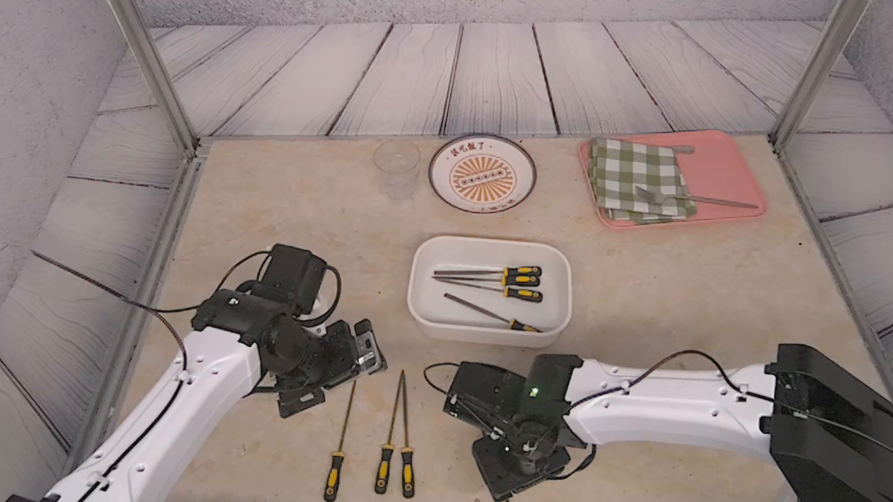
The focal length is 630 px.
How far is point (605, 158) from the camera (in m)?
1.172
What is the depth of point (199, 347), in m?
0.543
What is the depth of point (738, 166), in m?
1.186
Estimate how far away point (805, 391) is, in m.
0.503
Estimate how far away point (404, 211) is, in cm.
112.6
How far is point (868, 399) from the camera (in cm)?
48.0
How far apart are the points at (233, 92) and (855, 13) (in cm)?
109.4
